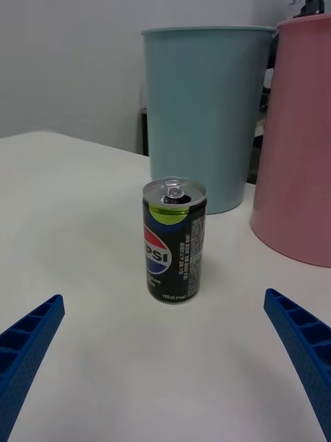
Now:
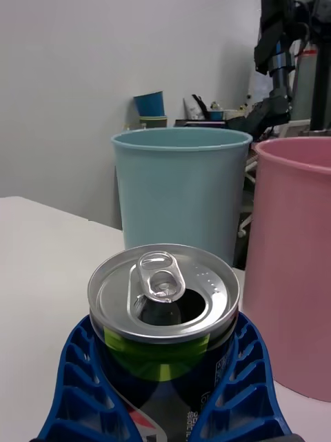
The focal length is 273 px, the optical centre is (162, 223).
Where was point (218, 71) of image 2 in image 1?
[249, 21]
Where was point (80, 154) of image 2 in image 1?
[103, 104]
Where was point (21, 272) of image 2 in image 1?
[54, 180]
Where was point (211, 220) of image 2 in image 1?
[231, 108]
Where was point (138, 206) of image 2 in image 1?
[164, 94]
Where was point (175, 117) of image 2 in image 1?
hidden
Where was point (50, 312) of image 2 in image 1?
[81, 205]
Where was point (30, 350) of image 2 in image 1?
[65, 227]
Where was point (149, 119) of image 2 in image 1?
hidden
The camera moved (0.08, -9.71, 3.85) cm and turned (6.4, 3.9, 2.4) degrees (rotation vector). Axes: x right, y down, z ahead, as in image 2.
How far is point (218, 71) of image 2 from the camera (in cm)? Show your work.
In image 1: (249, 21)
Lens distortion: too large to triangulate
Estimated depth ~ 275.9 cm
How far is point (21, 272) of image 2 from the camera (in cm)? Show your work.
In image 1: (54, 180)
Lens distortion: small
With the camera's turn undone = (54, 180) rotated by (-6.4, -3.9, -2.4) degrees = (32, 215)
Disparity in y = 215 - 272 = -57 px
Pixels from centre = 215 - 223 = -8 px
Depth = (focal length * move down - pixels from centre * move ahead) / disparity = (273 * (-9.71) - (-8) * 3.85) / (-57) = (-2650.83 - (-30.8)) / (-57) = -2620.03 / (-57) = 46.0 cm
